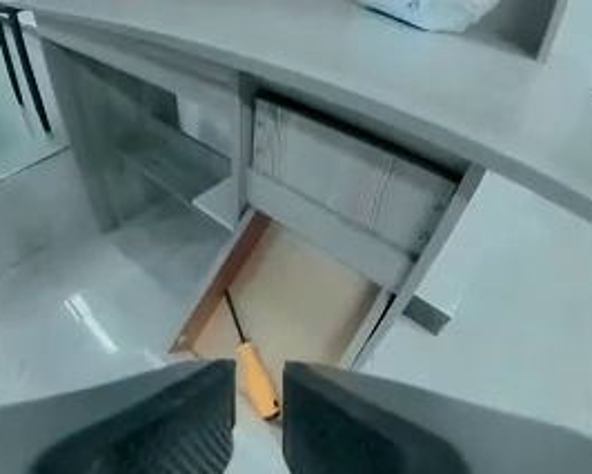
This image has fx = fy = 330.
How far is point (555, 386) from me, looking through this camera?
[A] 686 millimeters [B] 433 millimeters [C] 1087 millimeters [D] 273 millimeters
A

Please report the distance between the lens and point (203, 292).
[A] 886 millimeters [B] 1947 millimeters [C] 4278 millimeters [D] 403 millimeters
D

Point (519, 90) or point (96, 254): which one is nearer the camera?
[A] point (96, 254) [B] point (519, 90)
B

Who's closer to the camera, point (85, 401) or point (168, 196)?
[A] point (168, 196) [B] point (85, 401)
B

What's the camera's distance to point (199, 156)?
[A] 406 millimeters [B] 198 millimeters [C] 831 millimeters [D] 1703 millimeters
C

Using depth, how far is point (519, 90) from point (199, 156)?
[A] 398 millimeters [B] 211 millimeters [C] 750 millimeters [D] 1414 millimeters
C

